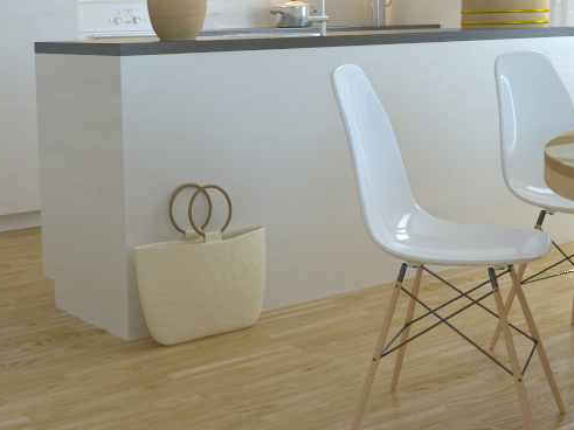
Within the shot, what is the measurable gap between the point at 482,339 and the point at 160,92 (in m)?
1.28

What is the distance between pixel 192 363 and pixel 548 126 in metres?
1.33

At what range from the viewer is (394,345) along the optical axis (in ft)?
10.8

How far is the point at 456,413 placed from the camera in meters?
2.75

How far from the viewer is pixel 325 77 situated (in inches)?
145

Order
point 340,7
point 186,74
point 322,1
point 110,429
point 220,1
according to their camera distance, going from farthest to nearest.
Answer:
point 340,7, point 220,1, point 322,1, point 186,74, point 110,429

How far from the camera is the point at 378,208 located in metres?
2.60

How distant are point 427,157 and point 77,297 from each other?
1462mm

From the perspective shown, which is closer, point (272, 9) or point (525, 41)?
point (525, 41)

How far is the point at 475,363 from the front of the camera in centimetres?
313

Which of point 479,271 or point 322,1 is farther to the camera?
point 479,271

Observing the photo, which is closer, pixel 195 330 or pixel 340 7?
pixel 195 330

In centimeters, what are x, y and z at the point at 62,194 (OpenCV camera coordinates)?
(-78, -7, 355)

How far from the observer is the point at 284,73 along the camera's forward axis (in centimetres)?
357

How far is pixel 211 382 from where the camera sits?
2953mm

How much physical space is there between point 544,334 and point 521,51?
0.90 meters

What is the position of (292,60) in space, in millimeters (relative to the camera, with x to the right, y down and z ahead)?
(20, -538, 3581)

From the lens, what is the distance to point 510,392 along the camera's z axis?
2905 millimetres

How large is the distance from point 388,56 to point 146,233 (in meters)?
1.20

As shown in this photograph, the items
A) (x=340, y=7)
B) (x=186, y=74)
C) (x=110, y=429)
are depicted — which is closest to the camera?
(x=110, y=429)

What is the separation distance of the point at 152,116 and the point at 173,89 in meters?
0.12

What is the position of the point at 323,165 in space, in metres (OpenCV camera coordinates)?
(0.13, -0.18, 3.74)

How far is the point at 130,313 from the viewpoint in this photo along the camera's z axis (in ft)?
10.8
